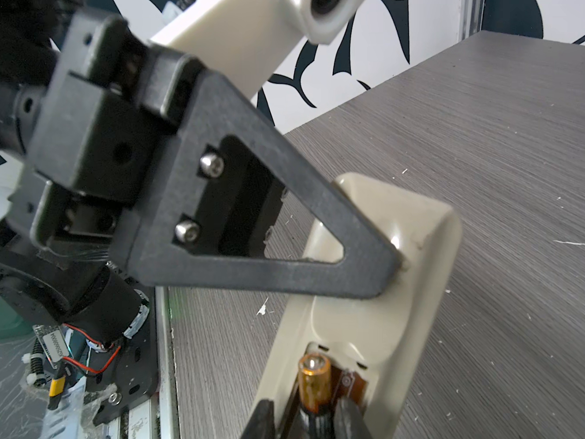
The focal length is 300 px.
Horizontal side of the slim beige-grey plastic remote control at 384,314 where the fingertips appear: left
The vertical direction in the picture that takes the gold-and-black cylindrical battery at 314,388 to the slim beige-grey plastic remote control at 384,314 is up.
